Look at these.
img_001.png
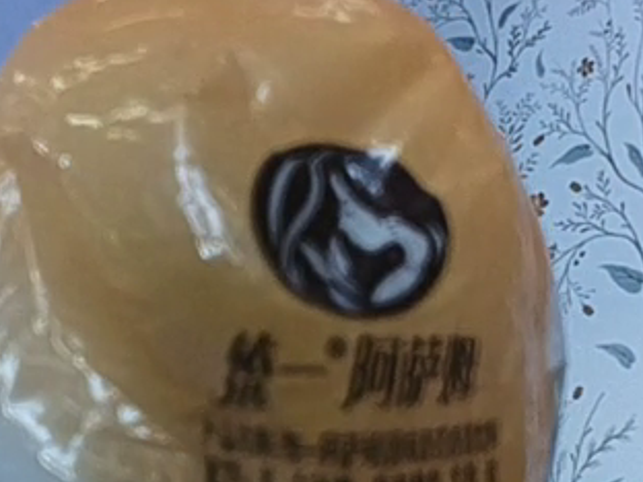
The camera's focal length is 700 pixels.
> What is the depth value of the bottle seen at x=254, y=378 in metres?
Looks like 0.040 m.
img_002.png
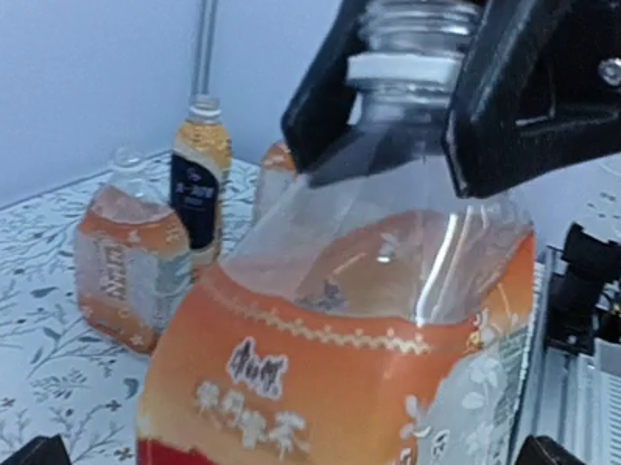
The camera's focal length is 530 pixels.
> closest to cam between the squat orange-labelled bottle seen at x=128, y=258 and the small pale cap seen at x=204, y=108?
The nearer one is the squat orange-labelled bottle.
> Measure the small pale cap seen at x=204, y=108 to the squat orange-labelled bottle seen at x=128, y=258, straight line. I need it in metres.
Somewhere around 0.189 m.
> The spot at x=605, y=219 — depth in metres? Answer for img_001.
Maybe 0.413 m.
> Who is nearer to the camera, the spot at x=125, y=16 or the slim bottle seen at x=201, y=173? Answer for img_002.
Going with the slim bottle seen at x=201, y=173.
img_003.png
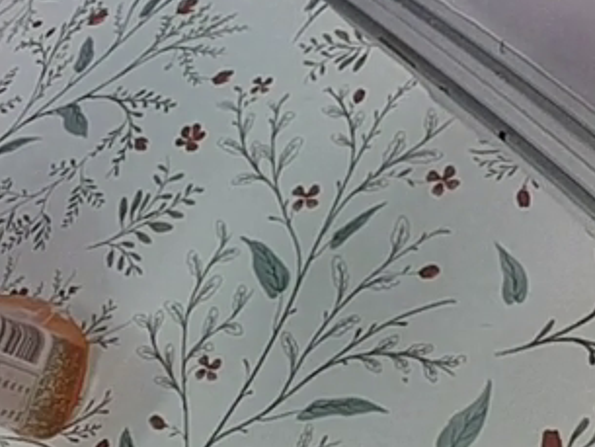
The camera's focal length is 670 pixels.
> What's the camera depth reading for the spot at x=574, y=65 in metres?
Roughly 0.293 m.
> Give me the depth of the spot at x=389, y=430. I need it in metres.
That's 0.240 m.
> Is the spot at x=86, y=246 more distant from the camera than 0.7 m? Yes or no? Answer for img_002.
No.
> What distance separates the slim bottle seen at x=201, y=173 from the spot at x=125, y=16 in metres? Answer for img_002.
The distance is about 0.448 m.
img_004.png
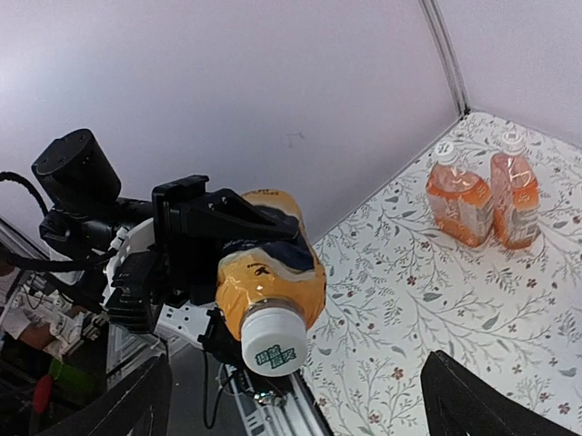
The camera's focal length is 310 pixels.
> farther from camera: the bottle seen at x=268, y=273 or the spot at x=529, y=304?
That's the spot at x=529, y=304.
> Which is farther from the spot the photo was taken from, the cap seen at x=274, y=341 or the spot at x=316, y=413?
Probably the spot at x=316, y=413.
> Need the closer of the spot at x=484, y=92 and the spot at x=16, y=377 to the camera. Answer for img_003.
Looks like the spot at x=16, y=377.
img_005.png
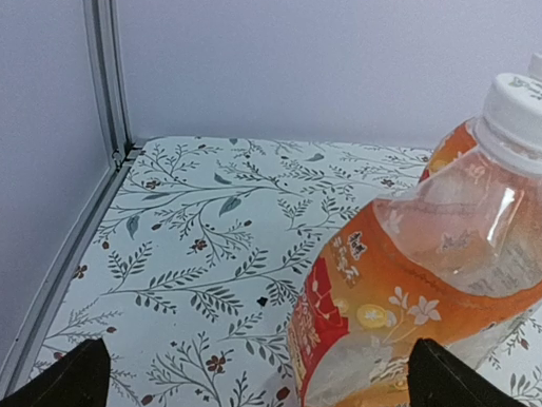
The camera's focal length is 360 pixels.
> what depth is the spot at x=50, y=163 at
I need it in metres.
The spot at x=50, y=163 sits about 0.320 m away.
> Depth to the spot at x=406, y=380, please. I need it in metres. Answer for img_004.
It's 0.391 m away.
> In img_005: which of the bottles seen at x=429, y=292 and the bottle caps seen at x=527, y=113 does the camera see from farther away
It's the bottles.
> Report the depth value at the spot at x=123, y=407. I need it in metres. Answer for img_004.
Around 0.062 m.
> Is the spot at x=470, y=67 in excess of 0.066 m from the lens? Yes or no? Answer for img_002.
Yes.
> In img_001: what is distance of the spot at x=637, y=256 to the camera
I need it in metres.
0.389 m or so.
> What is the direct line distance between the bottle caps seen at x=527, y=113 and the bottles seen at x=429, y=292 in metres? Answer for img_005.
They're about 0.062 m apart.
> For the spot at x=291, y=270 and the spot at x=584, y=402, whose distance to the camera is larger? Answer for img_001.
I'd go with the spot at x=584, y=402.
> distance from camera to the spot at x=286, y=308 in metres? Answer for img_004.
Maybe 0.139 m.
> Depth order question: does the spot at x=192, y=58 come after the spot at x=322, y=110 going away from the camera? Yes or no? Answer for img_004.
No.
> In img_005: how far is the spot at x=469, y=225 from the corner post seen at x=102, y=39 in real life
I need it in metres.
Around 0.428 m.
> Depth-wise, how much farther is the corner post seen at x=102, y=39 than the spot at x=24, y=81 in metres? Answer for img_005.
0.111 m, approximately.
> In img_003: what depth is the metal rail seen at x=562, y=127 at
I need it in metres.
Roughly 0.282 m.
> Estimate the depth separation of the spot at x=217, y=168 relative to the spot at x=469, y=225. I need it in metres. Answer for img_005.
The spot at x=217, y=168 sits 0.298 m further back.
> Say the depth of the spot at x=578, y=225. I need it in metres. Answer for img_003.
About 0.250 m.
